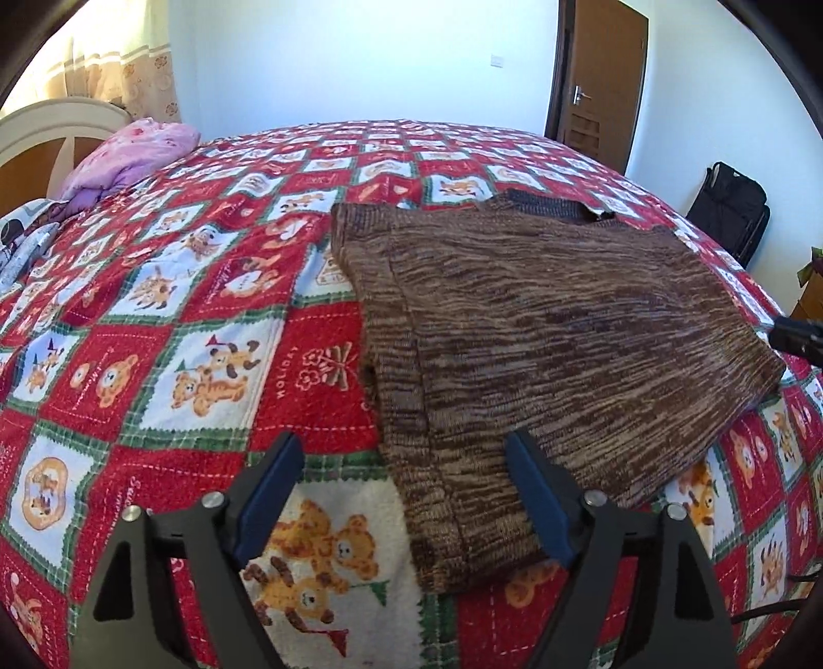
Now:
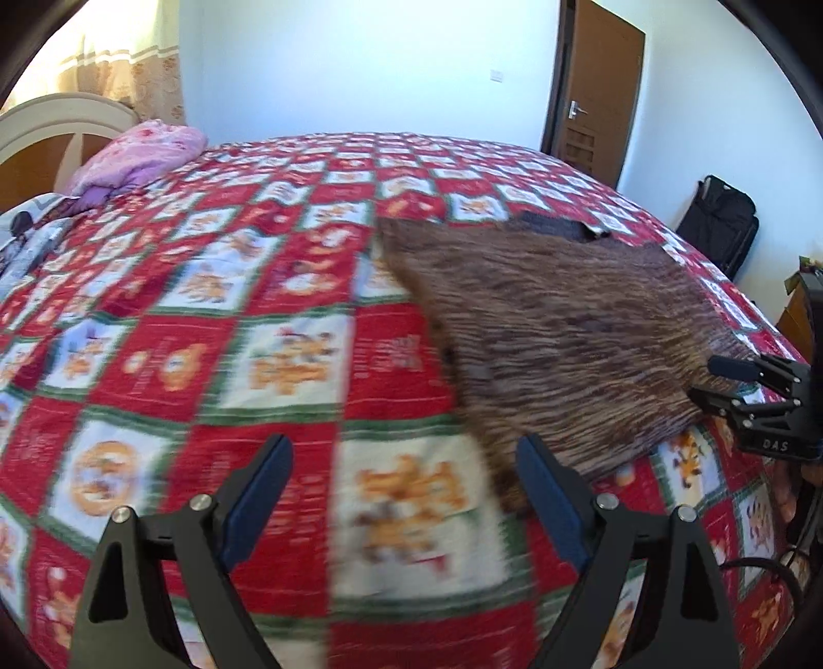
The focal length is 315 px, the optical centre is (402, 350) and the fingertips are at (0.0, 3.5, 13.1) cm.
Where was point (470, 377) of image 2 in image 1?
[394, 408]
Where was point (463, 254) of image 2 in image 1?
[418, 239]
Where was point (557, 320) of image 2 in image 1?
[534, 318]
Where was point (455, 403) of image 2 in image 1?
[379, 438]
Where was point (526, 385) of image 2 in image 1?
[477, 417]
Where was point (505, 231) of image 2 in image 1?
[484, 212]
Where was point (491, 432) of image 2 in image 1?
[413, 487]
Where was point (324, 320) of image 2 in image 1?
[255, 326]
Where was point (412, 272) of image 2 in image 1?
[352, 265]
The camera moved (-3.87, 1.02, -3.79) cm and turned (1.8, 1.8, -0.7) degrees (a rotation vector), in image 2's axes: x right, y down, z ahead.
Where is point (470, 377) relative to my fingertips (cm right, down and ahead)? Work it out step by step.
Match in image 1: (394, 408)
Lens distortion: small
Corrected for the turn = (394, 408) rotated by (-1.8, -1.8, 0.7) degrees = (383, 418)
Parallax in x = 383 − 470 = -87 px
Pixels from centre = 383 − 402 = -19 px
Depth = (focal length × move right − pixels from centre × move ahead) / parallax = (315 × (-3.87) − (-19) × (-3.79)) / (-87) = (-1219.05 − 72.01) / (-87) = -1291.06 / (-87) = 14.8 cm
Right of the camera = (x − centre x) × depth / focal length = (470 − 402) × 14.8 / 315 = 3.2 cm
Down from the camera = (y − centre y) × depth / focal length = (377 − 350) × 14.8 / 315 = 1.3 cm
Offset = (right, down, depth) − fingertips = (3.2, 1.3, 14.8) − (0.0, 3.5, 13.1) = (3.2, -2.2, 1.7) cm
Is that point where the fingertips would close? no
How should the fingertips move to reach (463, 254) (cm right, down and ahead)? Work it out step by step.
Match in image 1: (418, 239)
Lens distortion: small
Corrected for the turn = (418, 239) rotated by (-1.8, -1.8, 0.7) degrees = (409, 250)
Parallax in x = 409 − 463 = -54 px
Pixels from centre = 409 − 402 = 7 px
Depth = (focal length × move right − pixels from centre × move ahead) / parallax = (315 × (-3.87) − 7 × (-3.79)) / (-54) = (-1219.05 − (-26.53)) / (-54) = -1192.52 / (-54) = 22.1 cm
Right of the camera ≈ 4.4 cm
Down from the camera ≈ -7.0 cm
Offset = (right, down, depth) − fingertips = (4.4, -7.0, 22.1) − (0.0, 3.5, 13.1) = (4.4, -10.5, 9.0) cm
Is that point where the fingertips would close? no
